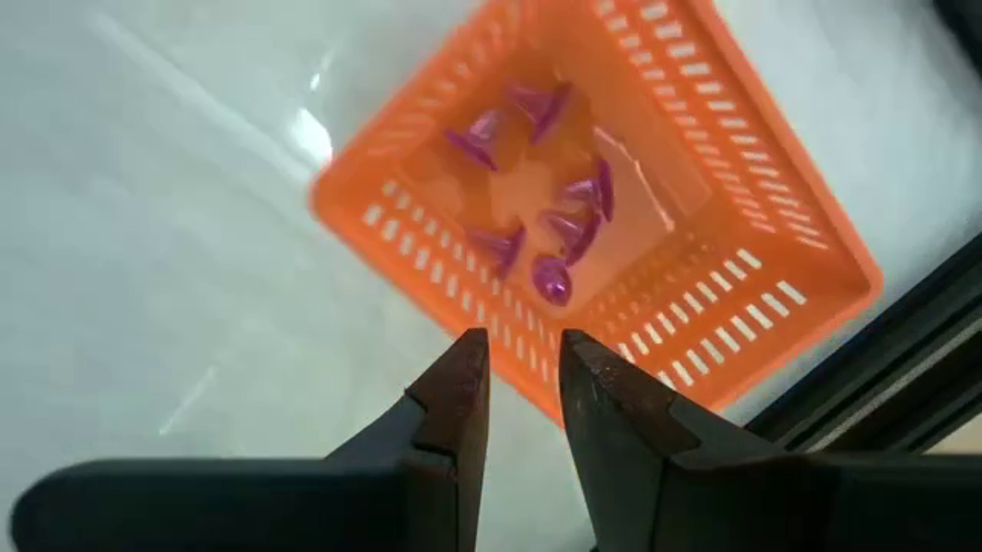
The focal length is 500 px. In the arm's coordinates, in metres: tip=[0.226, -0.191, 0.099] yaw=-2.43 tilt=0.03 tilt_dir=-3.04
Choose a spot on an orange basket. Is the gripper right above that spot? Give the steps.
Orange basket: pixel (724, 270)
Going straight down, the gripper lands at: (509, 229)
Gap right in the image: about 0.091 m
Gap up in the image: about -0.019 m
Image right, in the arm's axes = (cos(yaw), sin(yaw)) = (cos(-2.43), sin(-2.43)) = (-0.757, -0.653)
Image up, in the arm's axes = (-sin(yaw), cos(yaw)) = (0.653, -0.757)
Move = gap right * image right + gap up * image up = 0.091 * (-0.757, -0.653) + (-0.019) * (0.653, -0.757) = (-0.081, -0.045) m
Goal = tip + move = (0.226, -0.191) + (-0.081, -0.045) = (0.145, -0.236) m
Distance to move = sqrt((-0.081)^2 + (-0.045)^2) = 0.093 m
Lined up (within 0.02 m)? 0.093 >= 0.02, so no
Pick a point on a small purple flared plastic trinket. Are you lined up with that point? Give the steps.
Small purple flared plastic trinket: pixel (550, 275)
Going straight down, the gripper lands at: (509, 229)
Gap right in the image: about 0.017 m
Gap up in the image: about -0.021 m
Image right, in the arm's axes = (cos(yaw), sin(yaw)) = (cos(-2.43), sin(-2.43)) = (-0.757, -0.653)
Image up, in the arm's axes = (-sin(yaw), cos(yaw)) = (0.653, -0.757)
Move = gap right * image right + gap up * image up = 0.017 * (-0.757, -0.653) + (-0.021) * (0.653, -0.757) = (-0.027, 0.005) m
Goal = tip + move = (0.226, -0.191) + (-0.027, 0.005) = (0.199, -0.186) m
Distance to move = sqrt((-0.027)^2 + 0.005^2) = 0.027 m
Lined up (within 0.02 m)? 0.027 >= 0.02, so no
